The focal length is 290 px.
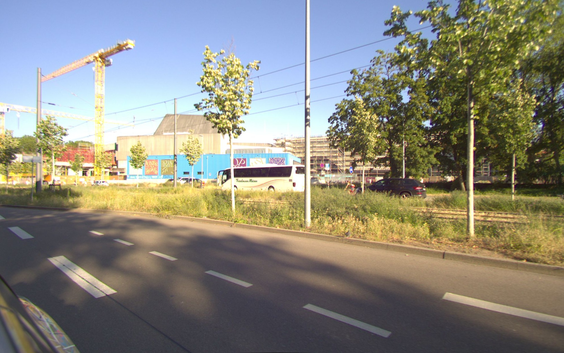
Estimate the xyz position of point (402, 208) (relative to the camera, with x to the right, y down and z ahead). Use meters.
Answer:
(3.40, 0.86, 7.97)

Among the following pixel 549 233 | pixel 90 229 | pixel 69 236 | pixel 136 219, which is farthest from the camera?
pixel 136 219

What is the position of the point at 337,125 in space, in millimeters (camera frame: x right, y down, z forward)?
(6842, -5539, 33642)

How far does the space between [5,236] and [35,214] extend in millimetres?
6450

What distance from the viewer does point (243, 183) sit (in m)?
35.7

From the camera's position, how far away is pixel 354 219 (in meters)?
7.80

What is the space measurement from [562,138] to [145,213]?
36116 mm

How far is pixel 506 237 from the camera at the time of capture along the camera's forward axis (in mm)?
5684

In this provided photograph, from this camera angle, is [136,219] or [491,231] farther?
[136,219]

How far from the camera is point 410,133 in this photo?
28.5 m

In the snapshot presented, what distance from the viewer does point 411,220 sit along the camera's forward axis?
7639 mm

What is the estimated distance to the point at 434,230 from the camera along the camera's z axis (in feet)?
23.5

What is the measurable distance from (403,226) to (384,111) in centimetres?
2369

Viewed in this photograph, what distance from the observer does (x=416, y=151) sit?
27.1 metres

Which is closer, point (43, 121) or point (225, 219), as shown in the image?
point (225, 219)

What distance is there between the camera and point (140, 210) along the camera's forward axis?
13.2m

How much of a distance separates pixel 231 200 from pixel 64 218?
6917 millimetres

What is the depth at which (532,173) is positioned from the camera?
2839cm

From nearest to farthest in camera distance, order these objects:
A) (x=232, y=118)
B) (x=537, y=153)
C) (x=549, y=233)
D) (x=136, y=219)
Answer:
1. (x=549, y=233)
2. (x=232, y=118)
3. (x=136, y=219)
4. (x=537, y=153)

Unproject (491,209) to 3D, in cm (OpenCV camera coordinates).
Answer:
(903, 140, 1236)

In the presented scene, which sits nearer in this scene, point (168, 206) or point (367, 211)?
point (367, 211)

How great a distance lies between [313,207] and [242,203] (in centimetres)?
364

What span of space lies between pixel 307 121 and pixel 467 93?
3665mm
